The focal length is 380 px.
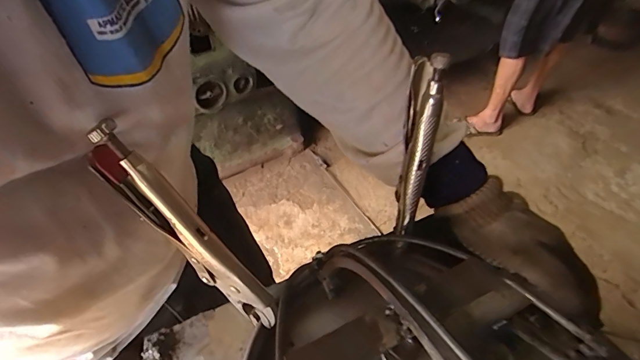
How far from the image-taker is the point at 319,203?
4.836 feet

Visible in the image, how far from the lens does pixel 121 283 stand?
0.916ft

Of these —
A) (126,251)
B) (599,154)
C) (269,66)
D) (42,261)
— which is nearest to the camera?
(42,261)

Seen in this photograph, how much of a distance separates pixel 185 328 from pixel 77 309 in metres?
0.086

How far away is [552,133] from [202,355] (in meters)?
1.770

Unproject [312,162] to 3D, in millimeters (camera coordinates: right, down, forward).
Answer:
(-30, -72, 1605)

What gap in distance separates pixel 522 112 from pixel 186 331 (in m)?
1.829

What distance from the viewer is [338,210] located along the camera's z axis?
56.59 inches

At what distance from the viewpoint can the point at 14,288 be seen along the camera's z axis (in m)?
0.228

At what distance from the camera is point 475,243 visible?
1.029 ft

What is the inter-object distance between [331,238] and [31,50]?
4.042ft

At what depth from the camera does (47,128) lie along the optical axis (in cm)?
20.6

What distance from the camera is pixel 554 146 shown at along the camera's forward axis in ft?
5.375

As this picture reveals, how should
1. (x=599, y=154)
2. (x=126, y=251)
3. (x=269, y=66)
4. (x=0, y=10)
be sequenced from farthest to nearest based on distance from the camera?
(x=599, y=154) > (x=269, y=66) > (x=126, y=251) > (x=0, y=10)

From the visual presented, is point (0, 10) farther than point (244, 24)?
No

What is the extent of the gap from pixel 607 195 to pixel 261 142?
1.337m

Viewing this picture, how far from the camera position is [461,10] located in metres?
1.626

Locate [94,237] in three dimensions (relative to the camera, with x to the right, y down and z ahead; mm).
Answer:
(-148, 38, 253)

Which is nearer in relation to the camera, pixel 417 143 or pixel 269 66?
pixel 417 143

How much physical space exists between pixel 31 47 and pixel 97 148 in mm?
74

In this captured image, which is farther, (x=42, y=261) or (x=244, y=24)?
(x=244, y=24)

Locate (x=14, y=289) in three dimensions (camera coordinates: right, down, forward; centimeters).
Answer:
(-18.1, 6.5, 22.8)

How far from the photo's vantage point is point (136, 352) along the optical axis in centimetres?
43.9
